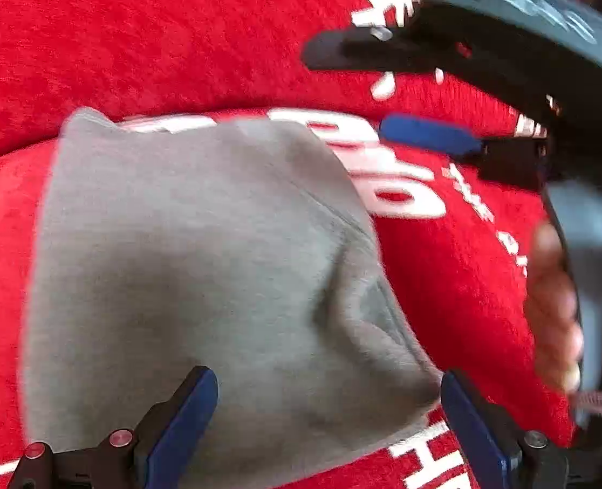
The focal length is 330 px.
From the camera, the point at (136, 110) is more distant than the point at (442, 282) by 2.0 inches.
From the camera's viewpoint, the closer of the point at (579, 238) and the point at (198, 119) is the point at (579, 238).
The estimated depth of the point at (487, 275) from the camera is 10.5 inches.
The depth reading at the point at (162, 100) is 11.8 inches.
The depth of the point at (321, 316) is 6.7 inches.
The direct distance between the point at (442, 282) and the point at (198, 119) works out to 11.2 inches.
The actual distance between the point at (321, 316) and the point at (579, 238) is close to 5.0 inches.
